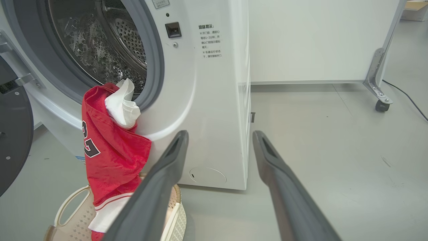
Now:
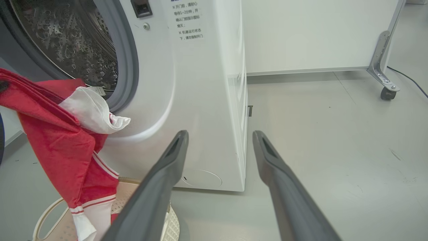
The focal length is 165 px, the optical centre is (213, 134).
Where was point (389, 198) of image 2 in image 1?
[378, 200]
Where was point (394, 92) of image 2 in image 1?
[388, 105]
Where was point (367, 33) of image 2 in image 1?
[363, 50]
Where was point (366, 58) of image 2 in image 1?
[362, 72]
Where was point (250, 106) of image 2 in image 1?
[252, 113]
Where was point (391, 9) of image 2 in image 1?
[386, 28]
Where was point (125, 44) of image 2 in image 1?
[155, 57]
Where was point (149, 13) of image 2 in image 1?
[179, 35]
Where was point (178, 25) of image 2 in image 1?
[202, 46]
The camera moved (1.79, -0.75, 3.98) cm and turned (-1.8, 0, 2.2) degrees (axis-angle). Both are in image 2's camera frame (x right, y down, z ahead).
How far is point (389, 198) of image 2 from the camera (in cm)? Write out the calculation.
Match in image 1: (378, 200)
Lens distortion: too large to triangulate
Depth ~ 34.1 cm
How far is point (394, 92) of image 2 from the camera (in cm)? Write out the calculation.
Match in image 1: (388, 105)
Lens distortion: too large to triangulate
Depth ~ 52.9 cm
